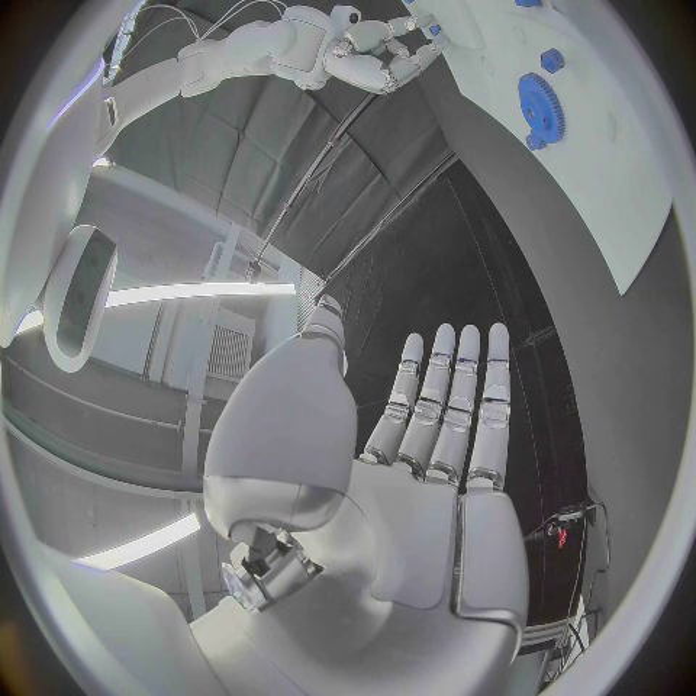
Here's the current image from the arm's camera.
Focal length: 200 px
Guess how far point (293, 221) is from the lens. Round it.
4 feet from the camera.
Guess how far point (238, 253) is from the lens. Round it.
8 feet from the camera.
Guess how far point (208, 273) is from the lens. Round it.
7 feet from the camera.
